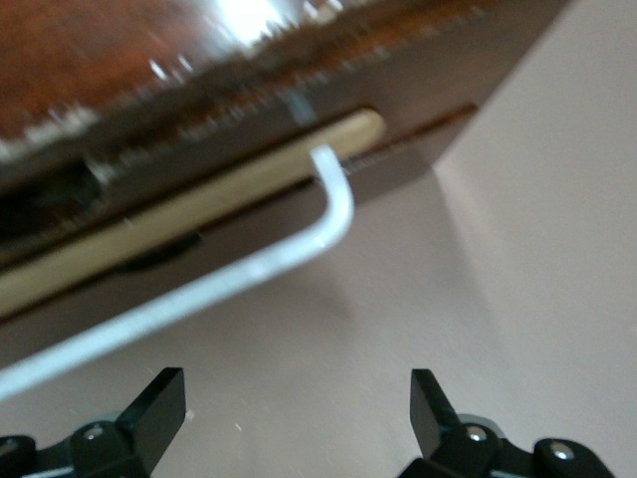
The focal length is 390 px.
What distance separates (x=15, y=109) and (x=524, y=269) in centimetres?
29.3

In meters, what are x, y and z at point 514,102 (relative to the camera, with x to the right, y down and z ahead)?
(0.149, -0.109, 0.296)

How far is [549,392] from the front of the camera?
0.872ft

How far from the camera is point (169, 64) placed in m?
0.075

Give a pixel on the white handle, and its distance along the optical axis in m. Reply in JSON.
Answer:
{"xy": [250, 263], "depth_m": 0.125}

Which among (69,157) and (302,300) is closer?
(69,157)

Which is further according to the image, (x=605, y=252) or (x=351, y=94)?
(x=605, y=252)

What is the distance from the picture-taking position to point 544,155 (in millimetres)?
289

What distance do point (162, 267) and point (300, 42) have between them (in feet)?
0.775

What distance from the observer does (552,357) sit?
0.883ft

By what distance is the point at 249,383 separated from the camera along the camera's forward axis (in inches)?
10.61

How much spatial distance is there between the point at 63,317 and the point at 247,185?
0.229 m

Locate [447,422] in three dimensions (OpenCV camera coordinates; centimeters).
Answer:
(3.8, 5.4, 11.5)

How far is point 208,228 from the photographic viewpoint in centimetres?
16.3

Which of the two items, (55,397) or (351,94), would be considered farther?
(55,397)

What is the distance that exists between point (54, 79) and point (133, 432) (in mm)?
98

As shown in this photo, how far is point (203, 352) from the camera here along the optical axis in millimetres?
273

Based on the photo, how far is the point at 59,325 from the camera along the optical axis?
0.906ft
